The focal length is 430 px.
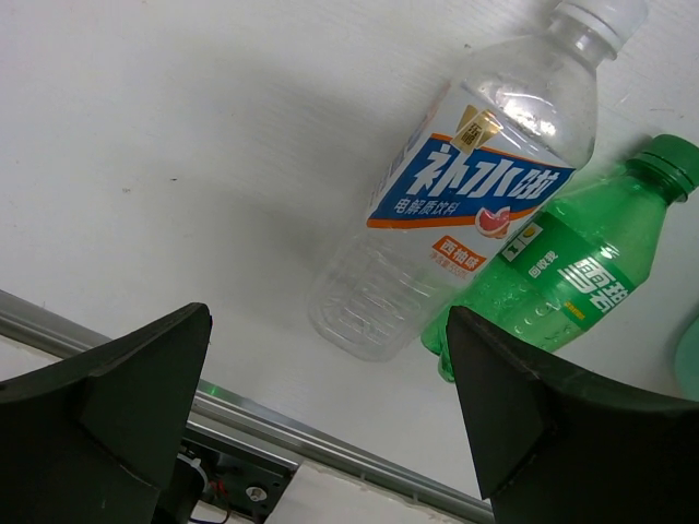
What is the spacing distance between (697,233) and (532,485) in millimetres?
227

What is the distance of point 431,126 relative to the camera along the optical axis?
0.588 ft

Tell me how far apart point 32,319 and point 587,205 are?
0.401 metres

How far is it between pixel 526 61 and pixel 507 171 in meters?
0.042

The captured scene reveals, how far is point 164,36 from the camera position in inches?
8.80

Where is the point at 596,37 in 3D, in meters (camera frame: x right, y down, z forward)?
(0.096, -0.086, 0.160)

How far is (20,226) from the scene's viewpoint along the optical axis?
29.7cm

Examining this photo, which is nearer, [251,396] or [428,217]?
[428,217]

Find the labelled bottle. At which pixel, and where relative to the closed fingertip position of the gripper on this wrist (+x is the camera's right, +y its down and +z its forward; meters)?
[481,186], offset (0.063, -0.050, 0.026)

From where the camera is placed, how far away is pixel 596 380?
82 mm

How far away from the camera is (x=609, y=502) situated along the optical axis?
6.2 cm

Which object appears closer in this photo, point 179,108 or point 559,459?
point 559,459

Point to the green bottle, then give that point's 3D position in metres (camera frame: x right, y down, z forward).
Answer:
(563, 273), at (0.103, 0.003, 0.197)

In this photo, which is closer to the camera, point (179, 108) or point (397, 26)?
point (397, 26)

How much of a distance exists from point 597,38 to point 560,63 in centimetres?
1.5

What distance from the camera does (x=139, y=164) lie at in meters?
0.262

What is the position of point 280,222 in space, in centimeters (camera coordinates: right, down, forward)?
(-3.8, -2.7, 26.7)

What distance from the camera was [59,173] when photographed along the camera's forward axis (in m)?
0.273

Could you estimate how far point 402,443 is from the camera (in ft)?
1.141
